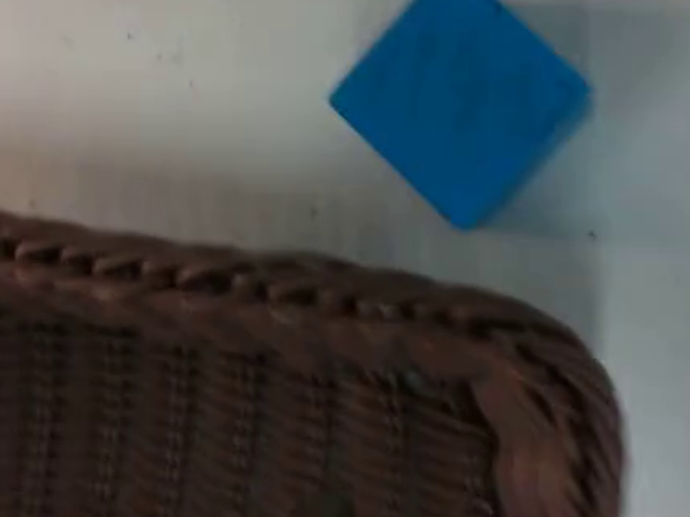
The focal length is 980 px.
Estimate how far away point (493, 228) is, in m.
0.299
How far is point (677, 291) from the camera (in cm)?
28.8
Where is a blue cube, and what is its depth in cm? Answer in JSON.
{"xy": [458, 96], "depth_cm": 25.0}
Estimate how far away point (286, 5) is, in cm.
30.8
